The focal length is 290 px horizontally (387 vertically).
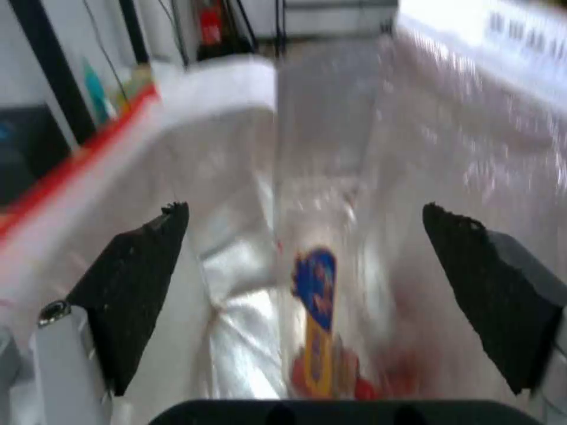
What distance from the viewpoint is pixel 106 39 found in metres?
0.98

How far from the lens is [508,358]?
8.3 cm

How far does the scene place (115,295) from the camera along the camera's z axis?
2.91 inches

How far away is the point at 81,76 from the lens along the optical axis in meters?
0.83

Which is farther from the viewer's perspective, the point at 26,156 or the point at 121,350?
the point at 26,156

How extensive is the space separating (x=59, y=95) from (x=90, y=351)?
764mm

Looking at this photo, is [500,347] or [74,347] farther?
[500,347]

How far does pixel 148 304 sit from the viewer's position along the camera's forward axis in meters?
0.09

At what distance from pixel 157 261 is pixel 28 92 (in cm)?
82.1

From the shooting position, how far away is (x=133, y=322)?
8.2cm

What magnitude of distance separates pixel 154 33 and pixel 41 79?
847 mm

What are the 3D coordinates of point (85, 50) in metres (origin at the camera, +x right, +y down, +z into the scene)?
(-0.607, -0.372, 0.857)

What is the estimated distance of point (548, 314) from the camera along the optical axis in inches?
2.84

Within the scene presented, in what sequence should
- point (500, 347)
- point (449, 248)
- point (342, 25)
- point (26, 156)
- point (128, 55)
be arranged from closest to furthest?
point (500, 347), point (449, 248), point (26, 156), point (128, 55), point (342, 25)

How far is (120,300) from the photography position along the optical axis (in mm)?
76

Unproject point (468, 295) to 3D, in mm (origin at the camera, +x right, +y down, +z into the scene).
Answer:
(62, 20, 98)

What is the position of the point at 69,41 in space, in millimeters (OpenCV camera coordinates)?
(-604, -362, 791)

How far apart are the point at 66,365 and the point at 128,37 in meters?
1.35

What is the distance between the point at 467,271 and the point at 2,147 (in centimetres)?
69.0

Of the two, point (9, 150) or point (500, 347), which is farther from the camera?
point (9, 150)

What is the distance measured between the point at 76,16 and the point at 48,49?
1.031ft

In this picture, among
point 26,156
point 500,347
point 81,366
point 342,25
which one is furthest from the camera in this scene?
point 342,25

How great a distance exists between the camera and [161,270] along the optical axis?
3.94 inches
